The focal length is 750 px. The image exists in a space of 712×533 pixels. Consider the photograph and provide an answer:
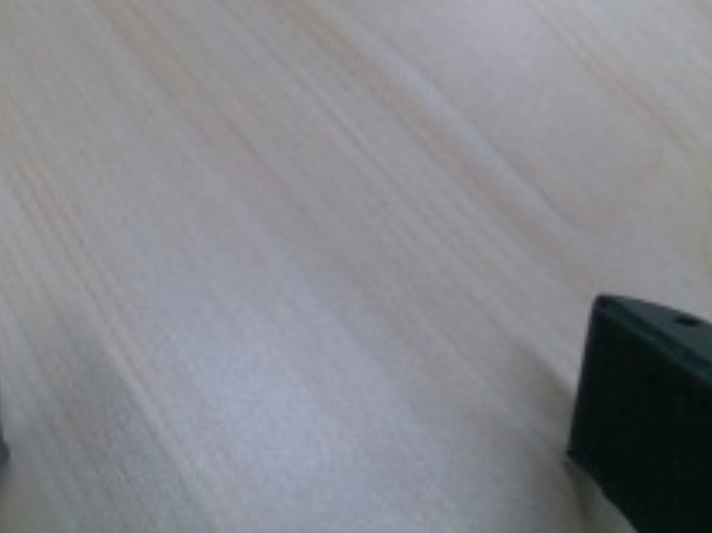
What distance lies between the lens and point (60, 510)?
0.311 ft

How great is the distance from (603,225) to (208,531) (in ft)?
0.263

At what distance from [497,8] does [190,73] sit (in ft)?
0.204

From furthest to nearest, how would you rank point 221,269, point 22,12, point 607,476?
point 22,12, point 221,269, point 607,476

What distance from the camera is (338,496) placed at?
10.2 centimetres

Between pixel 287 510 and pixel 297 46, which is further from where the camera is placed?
pixel 297 46

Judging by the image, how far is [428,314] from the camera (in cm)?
11.8

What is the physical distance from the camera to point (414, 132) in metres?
0.137

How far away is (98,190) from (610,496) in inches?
3.47

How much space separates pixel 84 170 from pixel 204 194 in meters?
0.021

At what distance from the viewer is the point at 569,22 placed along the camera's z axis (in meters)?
0.156

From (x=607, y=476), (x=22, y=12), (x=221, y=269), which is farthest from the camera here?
(x=22, y=12)

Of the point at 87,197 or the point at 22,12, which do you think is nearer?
the point at 87,197

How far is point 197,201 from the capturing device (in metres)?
0.123

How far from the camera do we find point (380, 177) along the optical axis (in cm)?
13.0

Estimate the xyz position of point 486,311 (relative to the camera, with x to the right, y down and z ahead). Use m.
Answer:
(0.019, 0.007, 0.120)

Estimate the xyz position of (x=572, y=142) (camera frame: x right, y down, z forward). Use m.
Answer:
(0.037, -0.021, 0.140)

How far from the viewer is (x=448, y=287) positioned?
0.397 feet

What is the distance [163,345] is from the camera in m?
0.109

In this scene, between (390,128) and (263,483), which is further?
(390,128)

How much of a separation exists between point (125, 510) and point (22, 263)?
43 mm

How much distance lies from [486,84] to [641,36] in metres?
0.034

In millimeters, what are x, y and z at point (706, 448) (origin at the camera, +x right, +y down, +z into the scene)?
(32, 17, 77)
